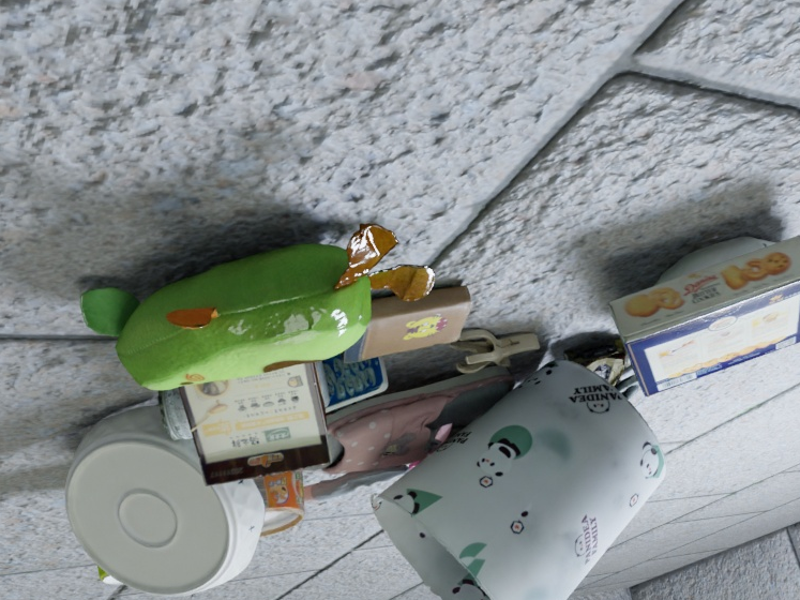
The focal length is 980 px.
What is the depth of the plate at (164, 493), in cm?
96.4
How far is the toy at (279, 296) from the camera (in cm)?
72.0
